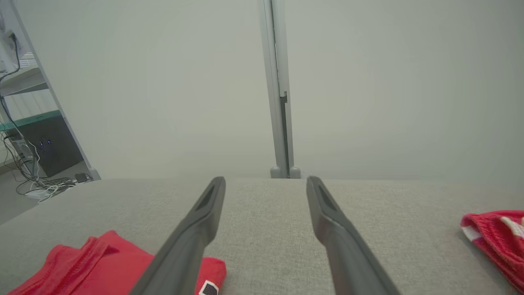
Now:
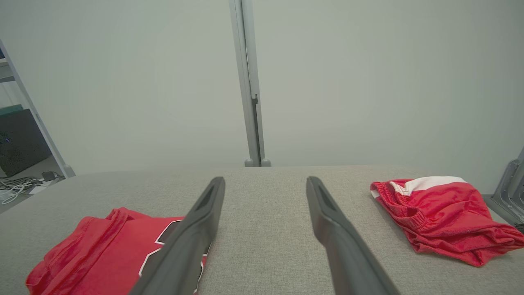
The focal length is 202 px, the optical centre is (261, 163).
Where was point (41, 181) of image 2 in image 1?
[74, 182]
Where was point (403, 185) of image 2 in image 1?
[520, 222]
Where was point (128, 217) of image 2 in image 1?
[108, 249]
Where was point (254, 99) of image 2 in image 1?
[283, 97]
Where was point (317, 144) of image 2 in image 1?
[359, 150]
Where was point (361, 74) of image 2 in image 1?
[420, 63]
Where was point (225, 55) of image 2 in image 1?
[250, 47]
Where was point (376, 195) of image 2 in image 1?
[472, 235]
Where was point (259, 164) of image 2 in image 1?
[287, 172]
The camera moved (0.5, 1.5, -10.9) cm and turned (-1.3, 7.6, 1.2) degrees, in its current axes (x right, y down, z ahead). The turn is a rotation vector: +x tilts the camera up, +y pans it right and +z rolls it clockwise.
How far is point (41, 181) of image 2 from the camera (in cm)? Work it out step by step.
Match in image 1: (74, 182)
Lens distortion: too large to triangulate
Depth ≈ 134.5 cm
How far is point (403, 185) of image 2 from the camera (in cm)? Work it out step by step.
Match in image 1: (520, 222)
Lens distortion: too large to triangulate
Depth ≈ 34.7 cm
